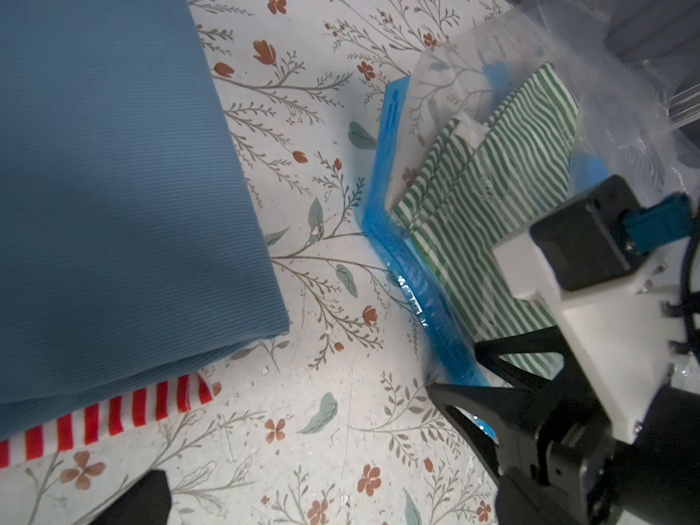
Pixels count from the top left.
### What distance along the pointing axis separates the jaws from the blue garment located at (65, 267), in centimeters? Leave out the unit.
4

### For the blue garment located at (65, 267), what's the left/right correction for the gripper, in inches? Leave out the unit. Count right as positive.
-4

